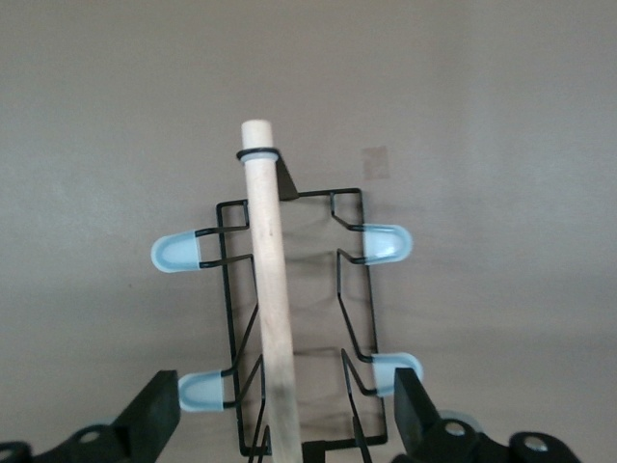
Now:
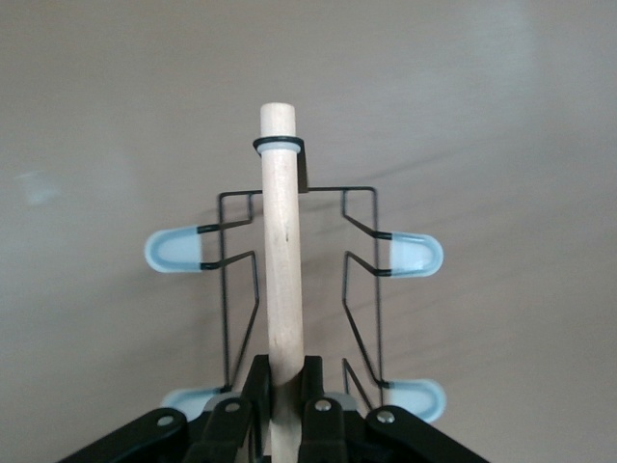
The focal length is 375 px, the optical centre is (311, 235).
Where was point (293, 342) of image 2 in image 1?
moved
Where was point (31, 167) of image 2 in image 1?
[377, 142]
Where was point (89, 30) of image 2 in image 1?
[478, 27]
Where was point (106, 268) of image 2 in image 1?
[416, 267]
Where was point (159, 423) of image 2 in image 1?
on the gripper
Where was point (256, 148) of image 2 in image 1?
moved
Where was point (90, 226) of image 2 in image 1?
[414, 217]
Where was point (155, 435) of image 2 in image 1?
on the gripper
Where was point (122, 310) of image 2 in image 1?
[418, 317]
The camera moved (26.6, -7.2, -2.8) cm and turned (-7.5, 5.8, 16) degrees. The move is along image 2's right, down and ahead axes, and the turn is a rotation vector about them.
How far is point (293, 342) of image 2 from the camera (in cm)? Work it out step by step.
In image 1: it moved, so can't triangulate
Depth ≈ 13.5 cm
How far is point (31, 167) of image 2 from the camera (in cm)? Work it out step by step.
In image 1: (377, 142)
Lens distortion: small
With the camera's turn undone = (377, 142) rotated by (7.5, -5.8, -16) degrees = (305, 79)
Shift in x = 305 − 31 = 274 px
Pixels from centre = 305 − 311 = -6 px
Depth = (focal length × move right − pixels from centre × move ahead) / shift = (375 × 26.6 − (-6) × (-2.8)) / 274 = (9975 − 16.8) / 274 = 9958.2 / 274 = 36.3 cm
